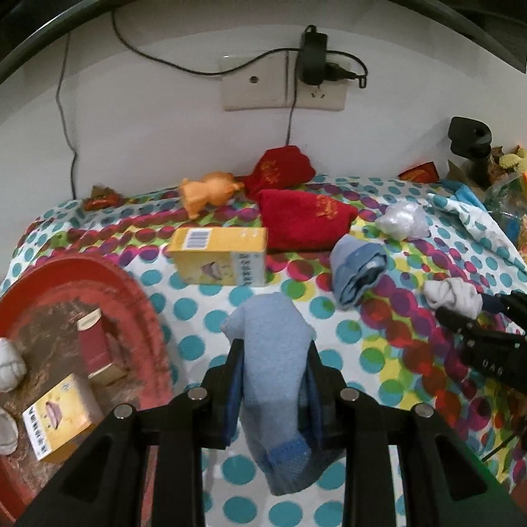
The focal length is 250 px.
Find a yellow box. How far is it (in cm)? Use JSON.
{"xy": [220, 255], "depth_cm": 21.1}
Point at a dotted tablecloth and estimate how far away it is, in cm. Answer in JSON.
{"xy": [378, 344], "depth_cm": 20.6}
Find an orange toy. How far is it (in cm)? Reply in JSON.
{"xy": [208, 190], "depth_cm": 29.2}
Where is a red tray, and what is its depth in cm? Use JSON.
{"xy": [117, 297], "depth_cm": 23.3}
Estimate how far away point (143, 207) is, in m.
0.333
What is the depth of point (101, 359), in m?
0.163
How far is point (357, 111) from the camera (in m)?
0.294
